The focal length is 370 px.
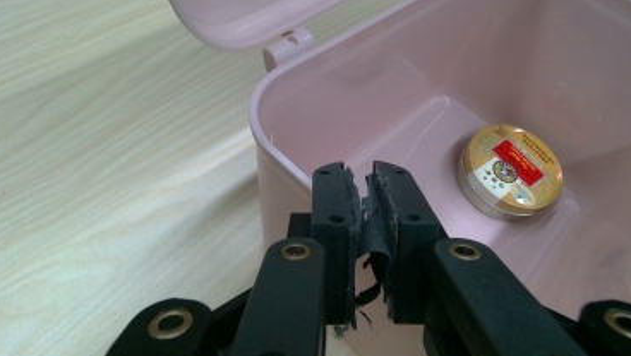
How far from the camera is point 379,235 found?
8.8cm

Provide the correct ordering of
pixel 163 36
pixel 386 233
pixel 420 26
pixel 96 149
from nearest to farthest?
1. pixel 386 233
2. pixel 420 26
3. pixel 96 149
4. pixel 163 36

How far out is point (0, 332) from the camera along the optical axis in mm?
196

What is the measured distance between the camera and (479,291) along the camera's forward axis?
0.06m

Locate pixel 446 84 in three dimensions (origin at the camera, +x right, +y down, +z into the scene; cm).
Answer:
(10.6, -7.6, 29.8)

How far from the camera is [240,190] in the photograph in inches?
9.86

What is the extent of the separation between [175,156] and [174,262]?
7.5 centimetres

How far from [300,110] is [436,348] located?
11.6 cm

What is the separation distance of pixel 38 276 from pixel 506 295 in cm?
24.2

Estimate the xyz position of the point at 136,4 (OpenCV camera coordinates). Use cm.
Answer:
(-15.7, -15.3, 32.9)

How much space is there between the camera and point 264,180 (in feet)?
0.43

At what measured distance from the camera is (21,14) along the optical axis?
306 mm

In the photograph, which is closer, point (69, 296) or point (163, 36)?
point (69, 296)

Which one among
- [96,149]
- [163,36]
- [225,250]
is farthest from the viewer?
[163,36]

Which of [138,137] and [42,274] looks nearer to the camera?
[42,274]

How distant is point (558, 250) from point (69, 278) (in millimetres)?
310

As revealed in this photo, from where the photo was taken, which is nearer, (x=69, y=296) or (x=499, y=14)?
(x=69, y=296)

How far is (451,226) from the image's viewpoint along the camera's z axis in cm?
25.4

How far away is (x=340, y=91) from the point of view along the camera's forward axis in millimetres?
181

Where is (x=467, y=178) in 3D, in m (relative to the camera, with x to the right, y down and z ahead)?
(0.106, 0.001, 0.257)

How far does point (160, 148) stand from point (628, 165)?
1.024 feet

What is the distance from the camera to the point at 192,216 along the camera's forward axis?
0.781 feet
